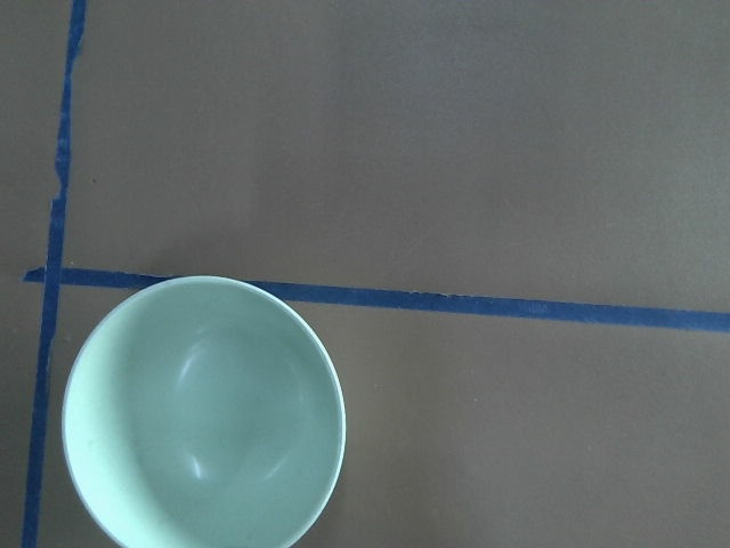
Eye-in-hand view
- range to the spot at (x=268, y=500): 0.273 m
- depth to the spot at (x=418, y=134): 0.295 m
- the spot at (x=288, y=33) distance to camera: 0.304 m
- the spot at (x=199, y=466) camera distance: 0.292 m
